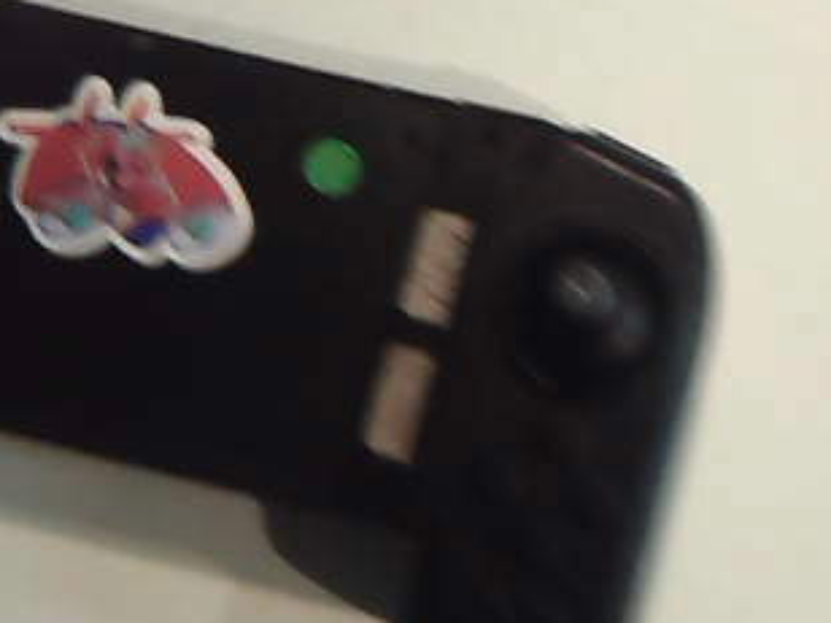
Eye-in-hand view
If every pixel's x is replaced by image width minus x, does the red cartoon sticker at (130, 176) then sit to the right or left of the remote control at (381, 306)?
[A] right [B] left
[A]
Which is horizontally closer to the image's right edge, the remote control at (381, 306) or the red cartoon sticker at (130, 176)?
[A] the red cartoon sticker [B] the remote control
[B]
